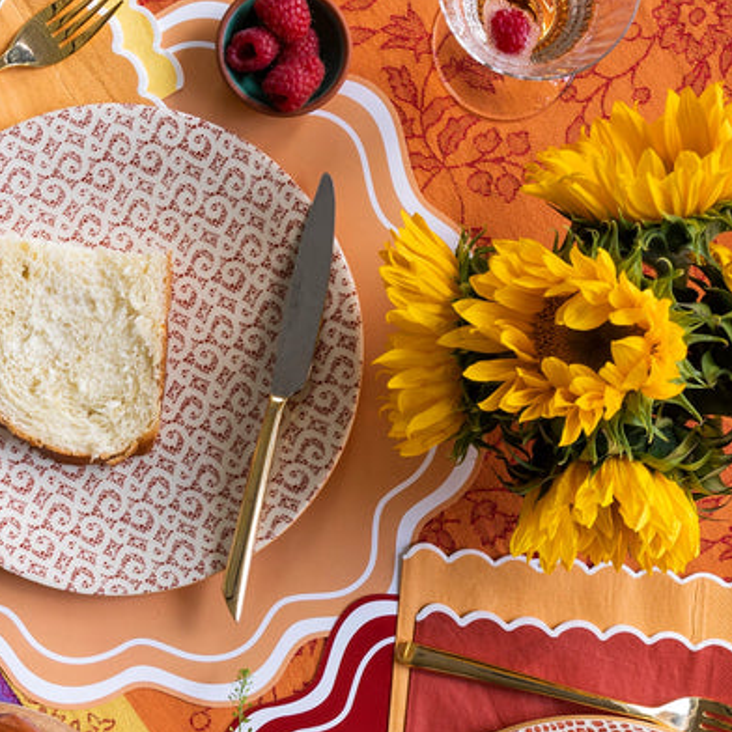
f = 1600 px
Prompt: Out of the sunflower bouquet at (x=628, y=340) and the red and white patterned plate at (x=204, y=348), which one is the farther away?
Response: the red and white patterned plate

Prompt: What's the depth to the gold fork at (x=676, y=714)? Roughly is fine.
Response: 83 cm

